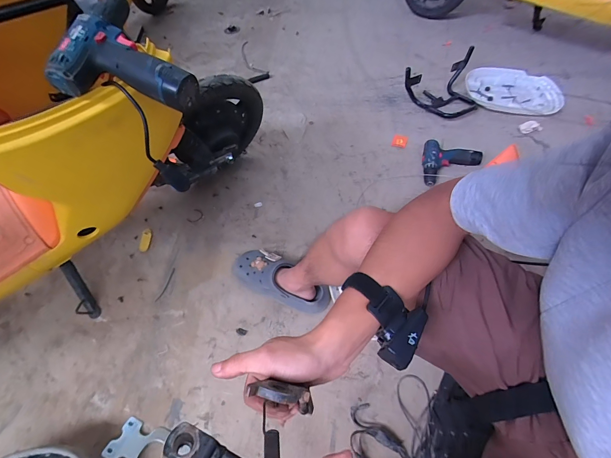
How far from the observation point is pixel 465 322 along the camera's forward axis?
0.388 metres

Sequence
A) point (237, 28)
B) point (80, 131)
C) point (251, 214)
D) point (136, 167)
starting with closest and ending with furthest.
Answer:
point (80, 131) < point (136, 167) < point (251, 214) < point (237, 28)

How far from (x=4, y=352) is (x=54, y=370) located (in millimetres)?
153

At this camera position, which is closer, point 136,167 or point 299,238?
point 136,167

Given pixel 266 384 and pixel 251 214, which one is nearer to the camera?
pixel 266 384

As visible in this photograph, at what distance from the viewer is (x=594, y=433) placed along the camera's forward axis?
270mm

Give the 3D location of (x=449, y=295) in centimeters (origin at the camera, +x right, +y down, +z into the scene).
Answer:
(18.2, 8.4, 38.4)

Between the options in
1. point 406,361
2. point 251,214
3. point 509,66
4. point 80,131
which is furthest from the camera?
point 509,66

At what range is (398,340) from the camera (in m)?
0.332

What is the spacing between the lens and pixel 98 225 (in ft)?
2.224

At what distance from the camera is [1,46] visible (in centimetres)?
54.0

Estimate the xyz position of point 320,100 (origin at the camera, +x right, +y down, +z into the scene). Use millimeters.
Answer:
(66, -560, 1307)

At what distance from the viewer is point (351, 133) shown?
118.7cm

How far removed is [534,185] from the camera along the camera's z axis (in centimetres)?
26.9

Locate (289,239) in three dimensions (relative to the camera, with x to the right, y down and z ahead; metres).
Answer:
(-0.050, 0.032, 0.905)

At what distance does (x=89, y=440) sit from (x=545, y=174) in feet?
3.005

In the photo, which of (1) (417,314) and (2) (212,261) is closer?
(1) (417,314)

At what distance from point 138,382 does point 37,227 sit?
1.364ft

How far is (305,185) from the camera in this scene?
1038mm

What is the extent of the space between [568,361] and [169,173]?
0.571 m

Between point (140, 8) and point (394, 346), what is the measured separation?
2159 mm

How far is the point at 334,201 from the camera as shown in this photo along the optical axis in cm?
100.0

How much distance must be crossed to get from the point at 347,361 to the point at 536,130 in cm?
131.6
